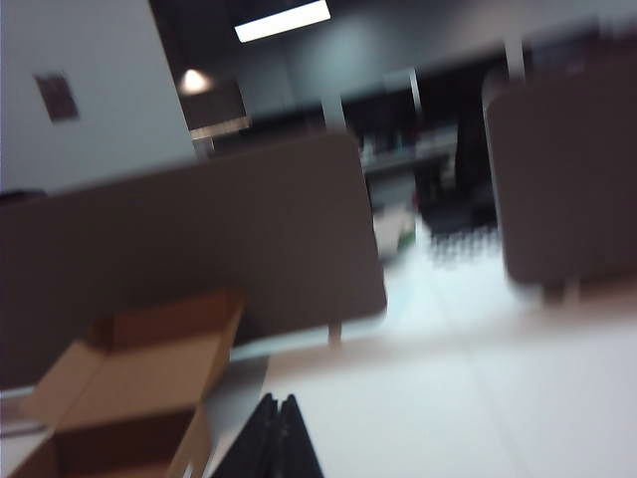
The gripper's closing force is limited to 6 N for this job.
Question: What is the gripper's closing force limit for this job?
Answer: The closing force limit is 6 N.

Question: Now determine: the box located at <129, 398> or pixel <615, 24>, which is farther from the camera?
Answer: pixel <615, 24>

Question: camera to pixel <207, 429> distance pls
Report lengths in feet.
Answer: 1.9 ft

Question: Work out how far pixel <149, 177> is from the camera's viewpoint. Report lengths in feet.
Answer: 2.4 ft

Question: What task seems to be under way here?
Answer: It isn't clear, but it may involve putting things into or taking them out of the open cardboard box.

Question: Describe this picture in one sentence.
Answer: A blurry, tilted view across a white tabletop shows an open cardboard box at the lower left, dark gripper tips at the bottom edge, and grey divider panels with a dim office-like room behind them.

